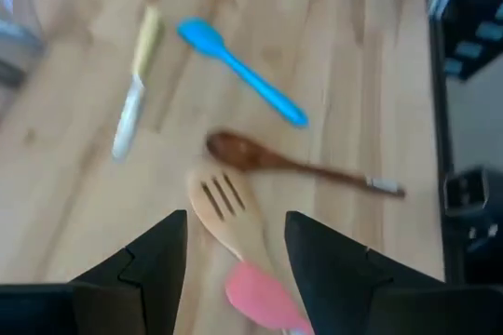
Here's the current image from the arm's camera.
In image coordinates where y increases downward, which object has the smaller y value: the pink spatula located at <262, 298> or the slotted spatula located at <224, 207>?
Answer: the slotted spatula
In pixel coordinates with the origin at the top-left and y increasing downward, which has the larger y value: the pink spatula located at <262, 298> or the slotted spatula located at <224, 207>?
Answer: the pink spatula
